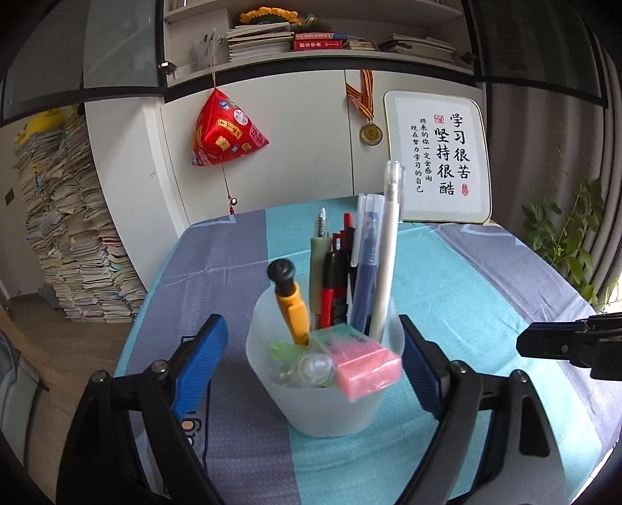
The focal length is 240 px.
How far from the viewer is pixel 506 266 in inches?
9.68

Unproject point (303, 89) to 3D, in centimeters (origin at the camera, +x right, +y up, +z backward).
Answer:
(-2.4, 43.0, -51.5)

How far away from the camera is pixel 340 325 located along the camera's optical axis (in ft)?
0.351

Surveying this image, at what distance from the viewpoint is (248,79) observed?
18.95 inches

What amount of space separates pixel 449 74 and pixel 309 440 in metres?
0.935

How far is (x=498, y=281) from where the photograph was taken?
22.8 cm

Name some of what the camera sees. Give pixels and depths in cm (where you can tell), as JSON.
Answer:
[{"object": "striped ribbon", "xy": [370, 97], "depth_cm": 53.7}, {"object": "red pyramid ornament", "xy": [225, 136], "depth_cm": 44.2}, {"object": "framed calligraphy board", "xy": [439, 155], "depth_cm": 33.8}, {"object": "wooden floor", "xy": [66, 361]}]

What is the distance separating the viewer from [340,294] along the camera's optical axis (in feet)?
0.366

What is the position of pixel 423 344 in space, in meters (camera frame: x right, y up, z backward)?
(0.044, -0.036, -0.083)

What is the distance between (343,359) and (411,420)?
0.368 feet

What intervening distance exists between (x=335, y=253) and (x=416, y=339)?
53 mm

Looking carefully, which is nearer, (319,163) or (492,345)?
(492,345)

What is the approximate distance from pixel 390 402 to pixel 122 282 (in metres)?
1.069

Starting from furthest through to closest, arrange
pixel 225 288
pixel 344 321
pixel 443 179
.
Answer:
pixel 443 179 → pixel 225 288 → pixel 344 321

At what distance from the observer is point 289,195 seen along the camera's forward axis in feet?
2.200

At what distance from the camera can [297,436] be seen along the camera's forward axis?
0.127m

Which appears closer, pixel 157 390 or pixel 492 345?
pixel 157 390

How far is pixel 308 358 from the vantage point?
7.6cm
